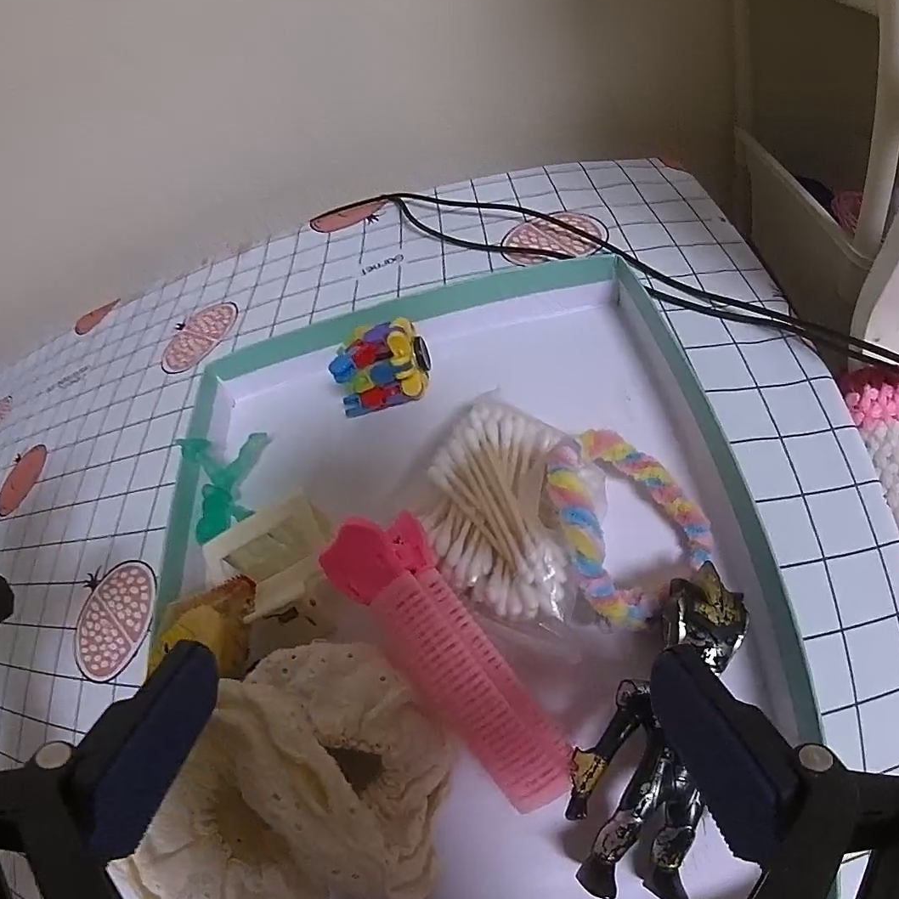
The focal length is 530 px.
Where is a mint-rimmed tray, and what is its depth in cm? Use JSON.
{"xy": [737, 493], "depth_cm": 16.5}
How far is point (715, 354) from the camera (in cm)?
22.8
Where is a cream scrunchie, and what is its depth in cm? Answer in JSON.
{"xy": [293, 786], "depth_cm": 11.2}
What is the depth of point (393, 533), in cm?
17.2
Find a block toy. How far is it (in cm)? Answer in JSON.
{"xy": [382, 370], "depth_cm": 22.8}
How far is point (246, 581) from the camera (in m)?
0.18
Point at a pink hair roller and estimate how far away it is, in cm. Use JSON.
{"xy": [463, 658], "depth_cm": 15.2}
